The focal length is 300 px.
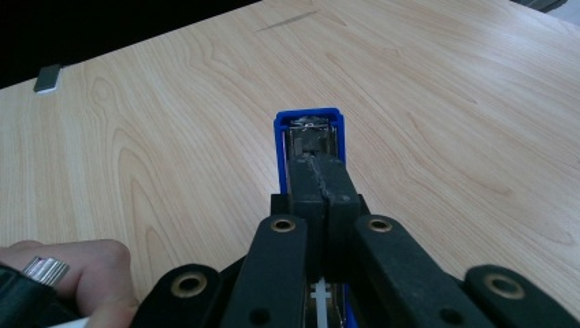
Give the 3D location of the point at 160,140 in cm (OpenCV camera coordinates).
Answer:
(-11.3, -2.1, 26.0)

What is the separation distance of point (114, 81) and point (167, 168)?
0.153m

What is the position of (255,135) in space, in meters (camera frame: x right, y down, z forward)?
(-0.029, -0.024, 0.255)

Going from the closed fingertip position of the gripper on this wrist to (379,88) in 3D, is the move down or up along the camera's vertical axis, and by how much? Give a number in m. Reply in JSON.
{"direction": "up", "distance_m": 0.078}

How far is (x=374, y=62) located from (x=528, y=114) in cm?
14.3

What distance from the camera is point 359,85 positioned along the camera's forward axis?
28.7cm

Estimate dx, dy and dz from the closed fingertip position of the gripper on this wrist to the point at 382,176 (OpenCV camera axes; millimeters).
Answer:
(60, 3, 108)

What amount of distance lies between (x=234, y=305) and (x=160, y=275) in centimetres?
16.2

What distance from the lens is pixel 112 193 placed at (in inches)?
9.01

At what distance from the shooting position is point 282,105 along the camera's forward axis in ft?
0.908

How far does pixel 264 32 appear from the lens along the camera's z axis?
1.183 ft

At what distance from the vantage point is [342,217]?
7.7 cm

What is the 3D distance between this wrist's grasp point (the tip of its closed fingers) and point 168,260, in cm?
13.1

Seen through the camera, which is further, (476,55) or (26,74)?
(26,74)

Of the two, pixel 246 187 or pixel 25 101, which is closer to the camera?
pixel 246 187

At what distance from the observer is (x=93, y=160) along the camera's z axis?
0.825ft

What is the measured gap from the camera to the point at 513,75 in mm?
280

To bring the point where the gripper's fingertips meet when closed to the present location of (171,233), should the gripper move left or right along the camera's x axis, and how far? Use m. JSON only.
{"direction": "left", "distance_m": 0.090}

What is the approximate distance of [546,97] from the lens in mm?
260

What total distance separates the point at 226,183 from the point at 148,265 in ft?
0.248

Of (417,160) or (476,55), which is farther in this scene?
(476,55)

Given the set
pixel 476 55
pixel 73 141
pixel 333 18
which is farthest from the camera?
pixel 333 18

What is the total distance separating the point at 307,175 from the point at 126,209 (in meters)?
0.182

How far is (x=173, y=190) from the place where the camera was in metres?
0.226

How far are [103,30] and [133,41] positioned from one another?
0.156ft

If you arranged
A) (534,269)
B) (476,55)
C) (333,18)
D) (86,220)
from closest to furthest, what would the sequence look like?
(534,269)
(86,220)
(476,55)
(333,18)

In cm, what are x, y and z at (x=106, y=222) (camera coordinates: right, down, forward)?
(-13.2, 4.2, 21.3)
